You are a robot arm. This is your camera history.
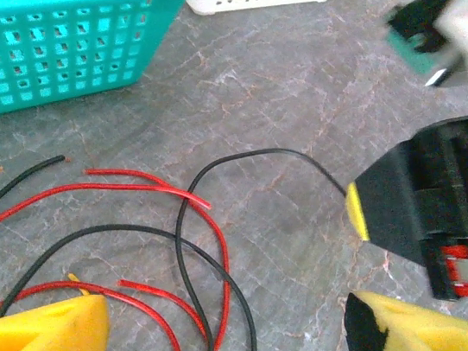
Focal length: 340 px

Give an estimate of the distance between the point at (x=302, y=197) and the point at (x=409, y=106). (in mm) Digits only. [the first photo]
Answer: 178
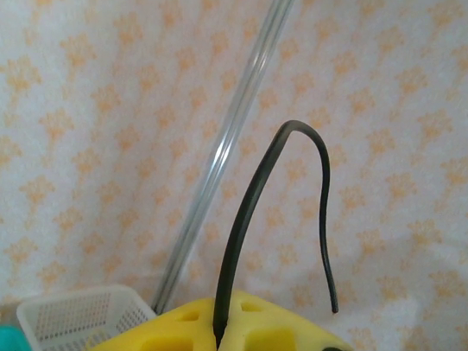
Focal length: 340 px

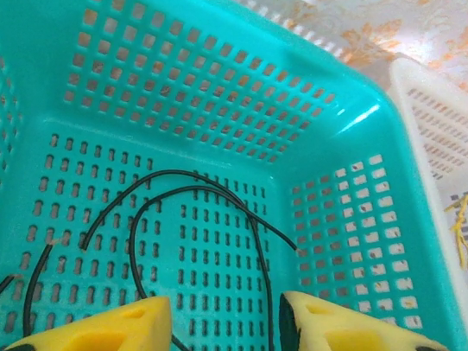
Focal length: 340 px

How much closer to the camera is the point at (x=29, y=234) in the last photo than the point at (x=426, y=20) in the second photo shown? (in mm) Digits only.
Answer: 472
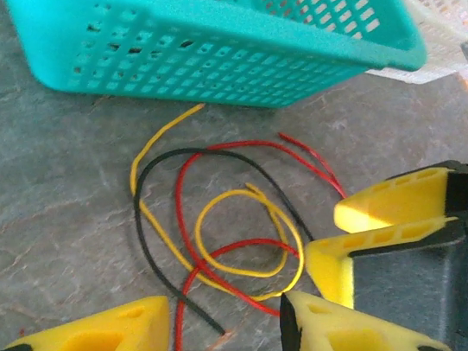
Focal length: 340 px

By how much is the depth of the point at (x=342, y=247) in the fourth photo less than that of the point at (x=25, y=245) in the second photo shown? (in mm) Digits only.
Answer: 456
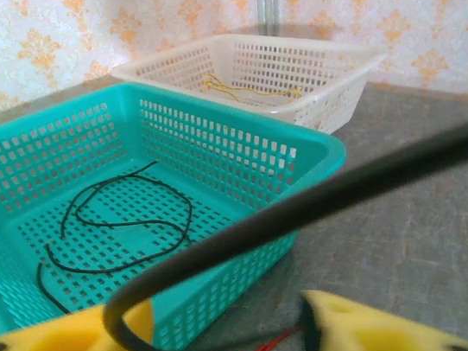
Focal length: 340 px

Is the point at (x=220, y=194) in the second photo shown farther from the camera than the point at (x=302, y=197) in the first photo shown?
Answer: Yep.
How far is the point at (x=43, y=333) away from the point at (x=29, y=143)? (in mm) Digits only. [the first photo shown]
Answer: 169
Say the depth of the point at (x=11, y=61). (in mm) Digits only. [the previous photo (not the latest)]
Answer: 190
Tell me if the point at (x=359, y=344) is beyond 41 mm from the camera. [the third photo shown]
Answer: Yep.
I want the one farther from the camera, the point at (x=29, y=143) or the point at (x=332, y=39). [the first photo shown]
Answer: point at (x=332, y=39)
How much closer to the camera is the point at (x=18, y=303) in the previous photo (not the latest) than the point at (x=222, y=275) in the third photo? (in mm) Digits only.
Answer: 87
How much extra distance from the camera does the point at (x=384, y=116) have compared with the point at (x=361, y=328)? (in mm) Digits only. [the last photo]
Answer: 469
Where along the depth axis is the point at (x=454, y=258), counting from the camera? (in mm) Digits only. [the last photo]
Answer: 297
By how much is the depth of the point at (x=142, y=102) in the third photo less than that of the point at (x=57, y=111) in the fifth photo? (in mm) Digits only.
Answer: 195
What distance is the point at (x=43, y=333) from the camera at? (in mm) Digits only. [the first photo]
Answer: 67
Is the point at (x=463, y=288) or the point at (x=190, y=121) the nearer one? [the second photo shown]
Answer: point at (x=463, y=288)
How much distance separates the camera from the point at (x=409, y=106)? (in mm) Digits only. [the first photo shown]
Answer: 346
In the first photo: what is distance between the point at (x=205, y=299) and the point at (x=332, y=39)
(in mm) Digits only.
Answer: 299
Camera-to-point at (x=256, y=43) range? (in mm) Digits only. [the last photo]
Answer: 615
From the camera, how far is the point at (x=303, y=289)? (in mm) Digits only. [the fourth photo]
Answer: 231
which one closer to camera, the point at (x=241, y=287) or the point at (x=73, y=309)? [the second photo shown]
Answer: point at (x=73, y=309)
